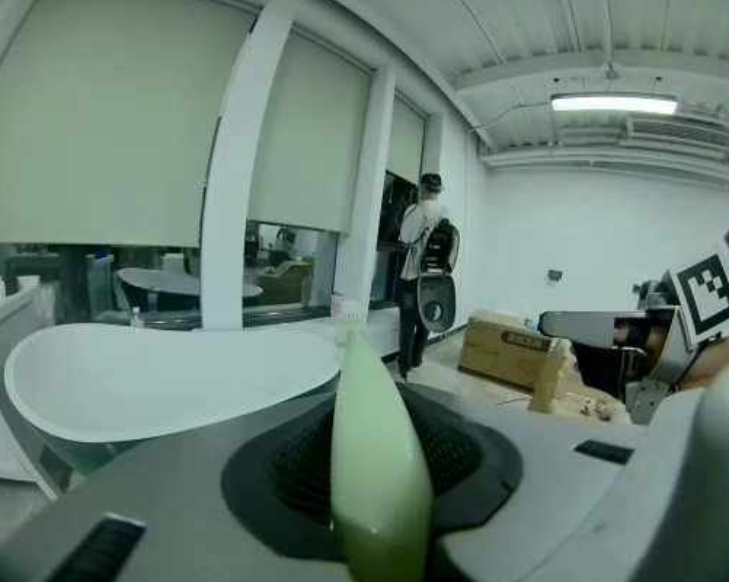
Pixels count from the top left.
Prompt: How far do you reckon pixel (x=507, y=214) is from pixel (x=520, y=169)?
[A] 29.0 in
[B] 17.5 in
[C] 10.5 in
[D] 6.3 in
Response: [A]

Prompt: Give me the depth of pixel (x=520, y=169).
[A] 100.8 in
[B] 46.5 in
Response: [A]

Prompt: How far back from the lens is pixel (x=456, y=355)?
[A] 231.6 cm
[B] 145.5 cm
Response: [A]

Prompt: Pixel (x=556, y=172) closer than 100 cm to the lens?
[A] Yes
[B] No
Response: [B]

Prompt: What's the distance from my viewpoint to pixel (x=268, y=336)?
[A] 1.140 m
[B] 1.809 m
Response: [A]

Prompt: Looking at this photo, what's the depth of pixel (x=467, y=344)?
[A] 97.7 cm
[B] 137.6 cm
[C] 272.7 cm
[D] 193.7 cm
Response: [D]

